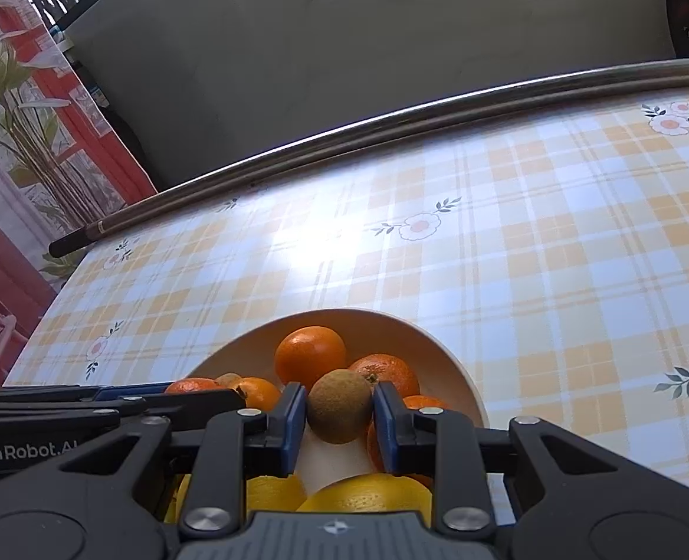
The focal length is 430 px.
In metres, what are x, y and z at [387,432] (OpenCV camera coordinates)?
(0.010, 0.037, 0.101)

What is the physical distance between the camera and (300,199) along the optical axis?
412 mm

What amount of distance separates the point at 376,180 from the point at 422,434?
31.1cm

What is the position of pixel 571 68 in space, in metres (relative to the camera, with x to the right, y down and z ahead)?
(0.723, -0.671, 1.149)

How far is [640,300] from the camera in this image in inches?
7.58

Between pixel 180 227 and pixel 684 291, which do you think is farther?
pixel 180 227

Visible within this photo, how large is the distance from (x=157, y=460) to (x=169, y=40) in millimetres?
1601

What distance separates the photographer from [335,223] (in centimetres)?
35.8

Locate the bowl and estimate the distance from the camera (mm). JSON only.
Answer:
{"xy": [446, 361], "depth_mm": 191}

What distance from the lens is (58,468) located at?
0.06 metres

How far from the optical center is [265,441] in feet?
0.30

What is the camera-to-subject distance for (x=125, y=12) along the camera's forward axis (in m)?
1.21

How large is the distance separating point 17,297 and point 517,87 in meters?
0.94

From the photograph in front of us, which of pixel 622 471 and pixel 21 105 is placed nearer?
pixel 622 471

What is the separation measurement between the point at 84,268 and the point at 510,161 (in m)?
0.55

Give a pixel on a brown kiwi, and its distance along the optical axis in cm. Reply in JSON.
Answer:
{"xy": [340, 405], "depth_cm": 12.8}

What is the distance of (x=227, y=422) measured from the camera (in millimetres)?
89

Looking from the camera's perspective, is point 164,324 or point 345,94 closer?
point 164,324

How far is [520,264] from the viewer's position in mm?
247
